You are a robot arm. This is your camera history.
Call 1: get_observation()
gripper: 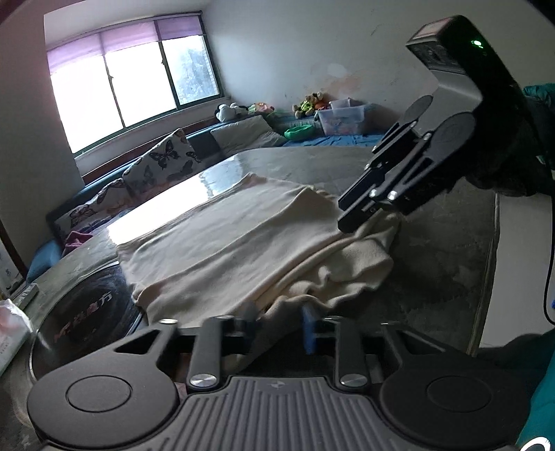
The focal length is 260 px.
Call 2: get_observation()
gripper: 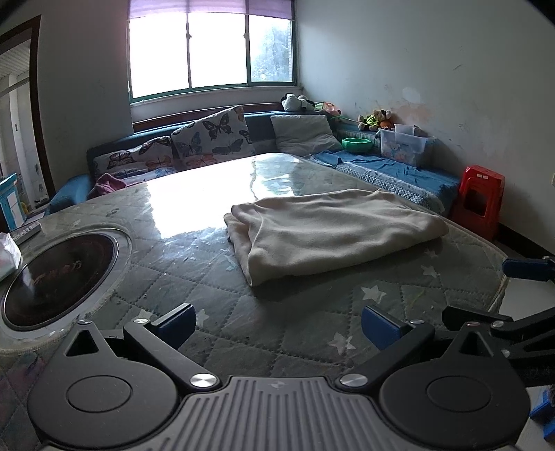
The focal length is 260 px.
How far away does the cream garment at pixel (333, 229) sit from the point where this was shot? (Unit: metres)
0.31
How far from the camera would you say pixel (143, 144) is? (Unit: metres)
1.60
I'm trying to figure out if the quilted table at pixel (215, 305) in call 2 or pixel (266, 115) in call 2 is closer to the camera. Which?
quilted table at pixel (215, 305) in call 2
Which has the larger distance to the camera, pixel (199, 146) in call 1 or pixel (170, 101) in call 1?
pixel (170, 101) in call 1
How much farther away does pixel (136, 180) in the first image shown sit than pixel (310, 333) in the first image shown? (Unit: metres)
1.53
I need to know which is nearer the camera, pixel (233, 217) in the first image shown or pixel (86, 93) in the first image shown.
pixel (233, 217) in the first image shown
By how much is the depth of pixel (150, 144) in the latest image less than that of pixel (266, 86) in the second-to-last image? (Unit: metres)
0.90
